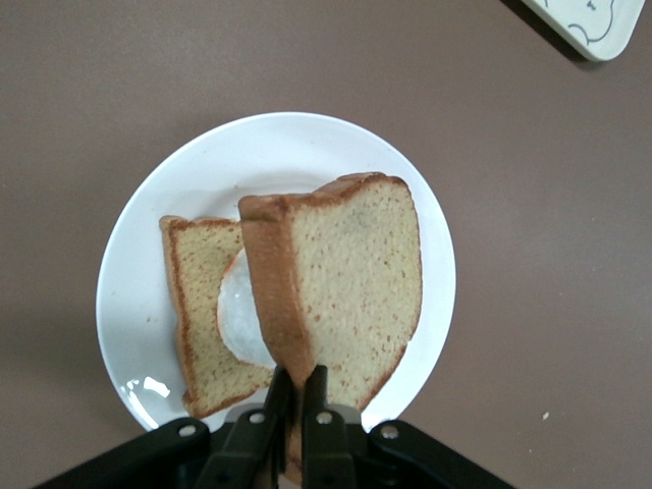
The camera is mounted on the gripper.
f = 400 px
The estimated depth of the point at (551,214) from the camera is 352 mm.
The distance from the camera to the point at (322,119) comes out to 233 mm.
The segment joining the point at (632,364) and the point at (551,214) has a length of 214 mm.
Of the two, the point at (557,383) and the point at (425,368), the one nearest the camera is the point at (425,368).
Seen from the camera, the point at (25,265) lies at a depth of 215 mm.
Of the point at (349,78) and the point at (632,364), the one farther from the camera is the point at (632,364).
